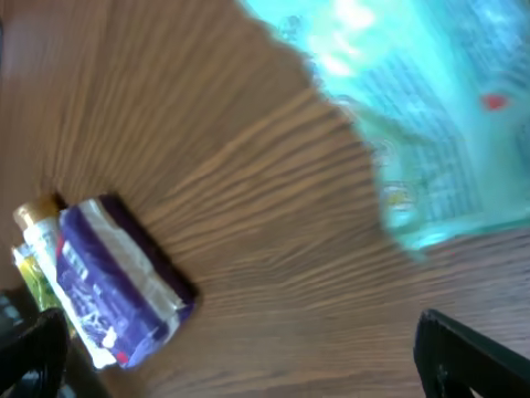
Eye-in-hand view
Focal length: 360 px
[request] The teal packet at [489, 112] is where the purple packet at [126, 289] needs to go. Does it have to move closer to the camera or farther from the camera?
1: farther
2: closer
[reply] 2
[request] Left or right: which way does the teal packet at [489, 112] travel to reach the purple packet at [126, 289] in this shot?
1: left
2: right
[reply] 1
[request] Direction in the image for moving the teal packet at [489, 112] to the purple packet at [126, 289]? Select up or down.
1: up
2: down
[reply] 2
